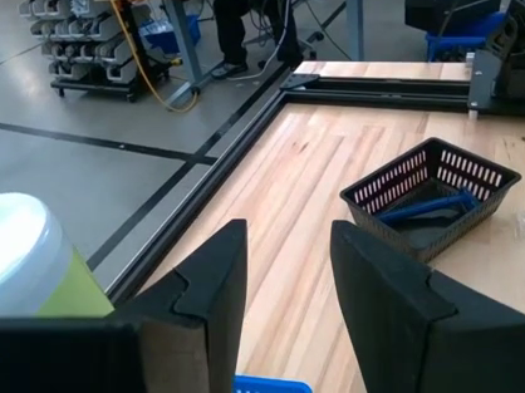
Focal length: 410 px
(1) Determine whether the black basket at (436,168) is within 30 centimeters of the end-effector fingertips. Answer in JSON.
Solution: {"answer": false}
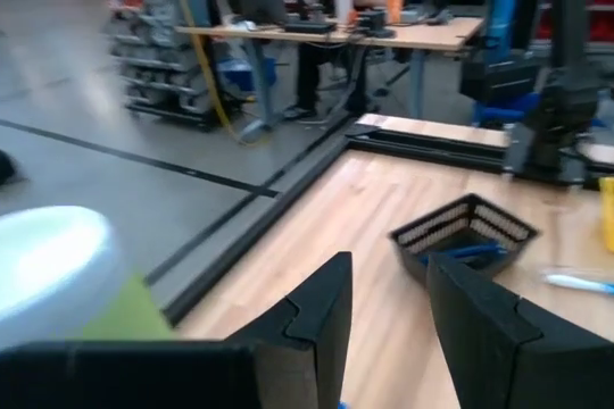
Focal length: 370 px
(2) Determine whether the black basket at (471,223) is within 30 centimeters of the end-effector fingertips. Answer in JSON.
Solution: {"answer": false}
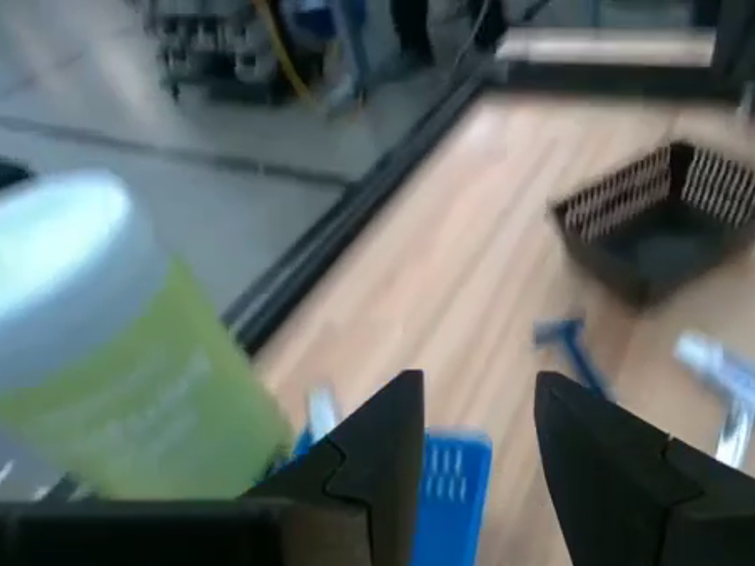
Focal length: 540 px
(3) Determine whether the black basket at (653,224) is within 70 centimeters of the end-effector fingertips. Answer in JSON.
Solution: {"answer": true}
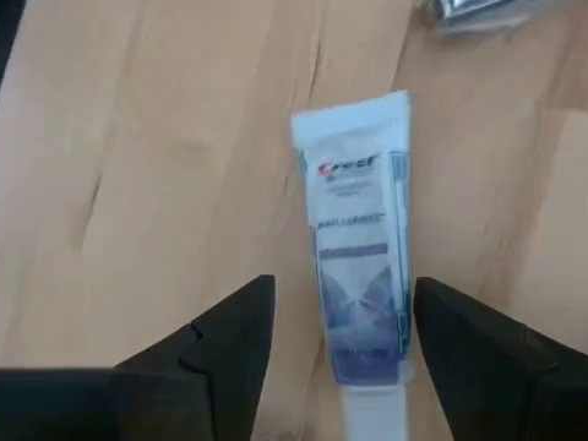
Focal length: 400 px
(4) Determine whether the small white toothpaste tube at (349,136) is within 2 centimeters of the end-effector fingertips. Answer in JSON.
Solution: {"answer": false}
